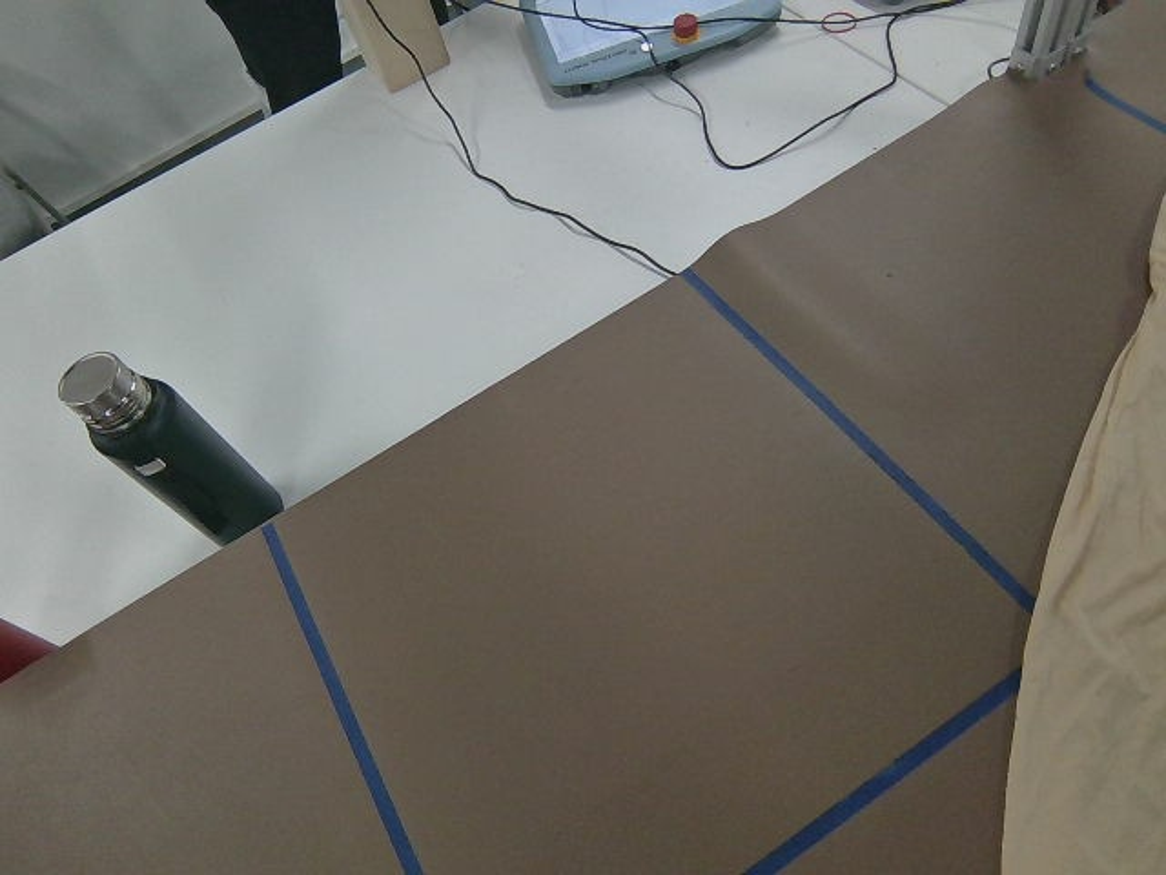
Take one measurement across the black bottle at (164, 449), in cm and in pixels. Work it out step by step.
True span ≈ 6.9 cm
Edges: (135, 480), (200, 414)
Span in the image = sqrt((200 - 135)^2 + (480 - 414)^2) = 93 px
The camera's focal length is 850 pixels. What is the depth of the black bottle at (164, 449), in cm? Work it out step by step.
Depth = focal length * true span / span in the image = 850 * 6.9 / 93 = 63.1 cm
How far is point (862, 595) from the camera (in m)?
0.544
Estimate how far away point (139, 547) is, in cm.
79.6
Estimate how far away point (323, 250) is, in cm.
98.1
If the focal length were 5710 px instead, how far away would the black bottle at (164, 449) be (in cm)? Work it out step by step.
Depth = focal length * true span / span in the image = 5710 * 6.9 / 93 = 423.6 cm
